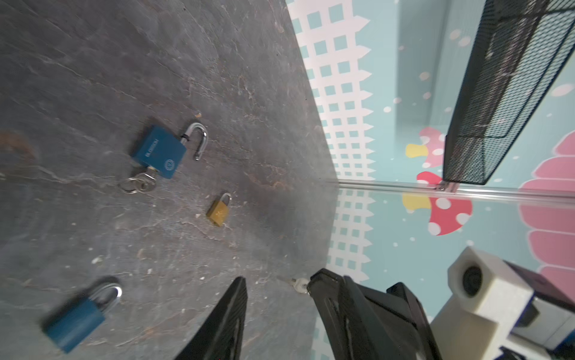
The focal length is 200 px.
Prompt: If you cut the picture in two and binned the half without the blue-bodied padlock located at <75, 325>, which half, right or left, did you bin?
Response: right

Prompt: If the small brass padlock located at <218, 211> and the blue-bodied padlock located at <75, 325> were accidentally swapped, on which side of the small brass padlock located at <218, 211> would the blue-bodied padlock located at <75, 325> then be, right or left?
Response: right

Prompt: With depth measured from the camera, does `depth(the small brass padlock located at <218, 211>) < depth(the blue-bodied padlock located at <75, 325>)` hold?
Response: no

